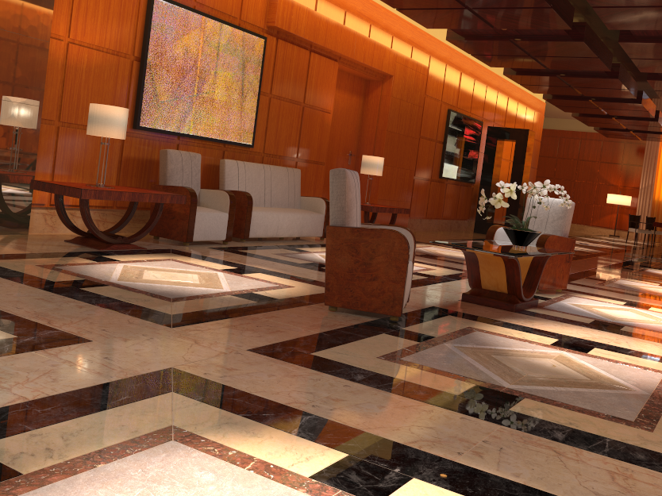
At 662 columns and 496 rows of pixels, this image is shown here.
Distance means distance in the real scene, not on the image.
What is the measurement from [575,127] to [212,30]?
2100cm

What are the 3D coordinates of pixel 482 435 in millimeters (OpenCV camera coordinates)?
(576, 711, 2703)

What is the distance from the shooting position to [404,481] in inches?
87.1

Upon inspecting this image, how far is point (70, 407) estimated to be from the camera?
2499 mm

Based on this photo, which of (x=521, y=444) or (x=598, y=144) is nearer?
(x=521, y=444)

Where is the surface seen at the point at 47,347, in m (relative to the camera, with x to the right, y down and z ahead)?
(-1.24, 0.43, 3.18)

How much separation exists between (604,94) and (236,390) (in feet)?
43.9

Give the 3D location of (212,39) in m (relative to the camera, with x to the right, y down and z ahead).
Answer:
(-1.40, -2.46, 8.22)

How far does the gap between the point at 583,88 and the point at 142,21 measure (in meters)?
9.57

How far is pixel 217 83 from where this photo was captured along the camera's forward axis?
843 cm

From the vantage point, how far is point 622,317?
19.9ft

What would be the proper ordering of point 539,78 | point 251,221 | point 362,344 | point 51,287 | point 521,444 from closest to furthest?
point 521,444 → point 362,344 → point 51,287 → point 251,221 → point 539,78

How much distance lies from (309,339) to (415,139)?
9582 millimetres

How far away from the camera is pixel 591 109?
1652 cm

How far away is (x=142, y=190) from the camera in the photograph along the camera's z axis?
22.0 feet

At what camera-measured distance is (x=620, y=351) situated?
4.61 metres

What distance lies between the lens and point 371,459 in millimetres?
2354

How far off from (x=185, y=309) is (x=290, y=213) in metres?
4.71

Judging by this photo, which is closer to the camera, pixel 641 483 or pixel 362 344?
pixel 641 483

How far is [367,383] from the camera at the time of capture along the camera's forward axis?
320cm

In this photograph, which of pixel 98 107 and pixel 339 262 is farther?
pixel 98 107

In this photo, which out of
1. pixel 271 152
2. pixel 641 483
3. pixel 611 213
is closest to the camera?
pixel 641 483

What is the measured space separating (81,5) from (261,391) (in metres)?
5.26
